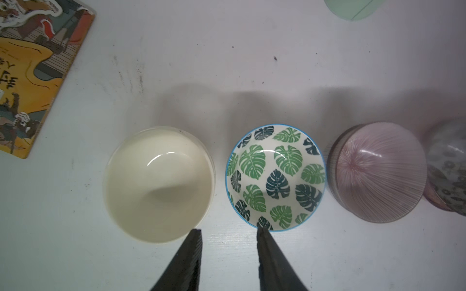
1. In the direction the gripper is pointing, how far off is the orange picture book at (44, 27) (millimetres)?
About 221 millimetres.
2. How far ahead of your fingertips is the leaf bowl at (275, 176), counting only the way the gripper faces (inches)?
It's 5.2 inches.
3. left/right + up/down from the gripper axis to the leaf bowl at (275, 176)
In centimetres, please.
It's 6.7 centimetres to the right and 6.0 centimetres down.
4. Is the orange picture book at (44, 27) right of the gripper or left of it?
Left, judging by the image.
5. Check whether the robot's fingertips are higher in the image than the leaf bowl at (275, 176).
No.
